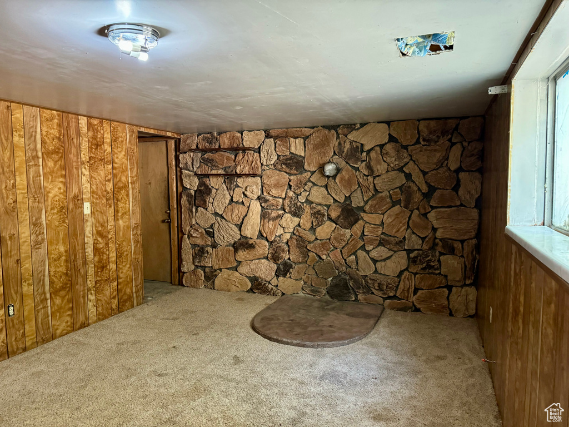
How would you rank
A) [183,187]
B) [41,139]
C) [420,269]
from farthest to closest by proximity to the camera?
[183,187]
[420,269]
[41,139]

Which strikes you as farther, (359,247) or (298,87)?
(359,247)

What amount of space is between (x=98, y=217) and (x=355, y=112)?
2490 millimetres

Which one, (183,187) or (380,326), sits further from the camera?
(183,187)

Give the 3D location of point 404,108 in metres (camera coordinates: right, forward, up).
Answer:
(0.96, 2.98, 0.85)

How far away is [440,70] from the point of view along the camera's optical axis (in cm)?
196

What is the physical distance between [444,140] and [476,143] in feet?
0.87

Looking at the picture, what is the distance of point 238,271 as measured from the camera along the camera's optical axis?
14.3 feet

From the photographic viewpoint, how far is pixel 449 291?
3.52 metres

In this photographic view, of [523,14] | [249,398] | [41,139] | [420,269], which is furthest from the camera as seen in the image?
[420,269]

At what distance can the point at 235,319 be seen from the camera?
346cm

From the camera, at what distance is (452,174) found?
11.3ft

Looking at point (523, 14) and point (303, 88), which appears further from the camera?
point (303, 88)

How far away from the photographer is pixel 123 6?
48.8 inches

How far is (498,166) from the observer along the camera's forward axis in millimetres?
2367

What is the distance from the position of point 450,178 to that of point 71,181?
338 centimetres

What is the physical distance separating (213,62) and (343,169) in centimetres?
225

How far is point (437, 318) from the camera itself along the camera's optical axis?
3.48m

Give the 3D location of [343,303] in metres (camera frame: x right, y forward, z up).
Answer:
(0.61, 3.80, -0.93)

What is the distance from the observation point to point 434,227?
139 inches

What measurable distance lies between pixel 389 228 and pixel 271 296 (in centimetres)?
151

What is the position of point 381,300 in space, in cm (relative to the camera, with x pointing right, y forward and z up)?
(99, 376, -89)

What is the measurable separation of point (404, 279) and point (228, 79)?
259 cm
